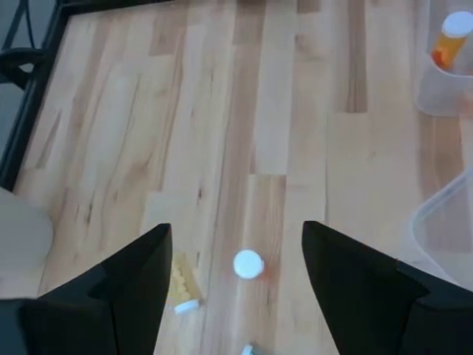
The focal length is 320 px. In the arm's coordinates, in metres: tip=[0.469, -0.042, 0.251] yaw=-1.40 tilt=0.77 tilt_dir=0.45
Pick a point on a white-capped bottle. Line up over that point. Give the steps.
White-capped bottle: at (249, 265)
Spot straight below the gripper: (280, 287)
Gap right in the picture ≈ -0.023 m
Gap up in the picture ≈ 0.015 m
Picture right, in the arm's axes = (cos(yaw), sin(yaw)) = (cos(-1.40), sin(-1.40)) = (0.170, -0.985)
Picture up, in the arm's axes = (-sin(yaw), cos(yaw)) = (0.985, 0.170)
Move = gap right * picture right + gap up * picture up = -0.023 * (0.170, -0.985) + 0.015 * (0.985, 0.170) = (0.011, 0.025) m
New position = tip + move = (0.469, -0.042) + (0.011, 0.025) = (0.480, -0.017) m
Length of the move = sqrt(0.011^2 + 0.025^2) = 0.027 m
Lined up before the move (within 0.02 m)? 0.027 >= 0.02, so no
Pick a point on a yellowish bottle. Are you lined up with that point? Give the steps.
Yellowish bottle: at (181, 284)
Spot straight below the gripper: (280, 287)
Gap right in the picture ≈ -0.111 m
Gap up in the picture ≈ 0.005 m
Picture right, in the arm's axes = (cos(yaw), sin(yaw)) = (cos(-1.40), sin(-1.40)) = (0.170, -0.985)
Picture up, in the arm's axes = (-sin(yaw), cos(yaw)) = (0.985, 0.170)
Move = gap right * picture right + gap up * picture up = -0.111 * (0.170, -0.985) + 0.005 * (0.985, 0.170) = (-0.014, 0.110) m
New position = tip + move = (0.469, -0.042) + (-0.014, 0.110) = (0.455, 0.068) m
Length of the move = sqrt((-0.014)^2 + 0.110^2) = 0.111 m
Lined up (within 0.02 m)? 0.111 >= 0.02, so no
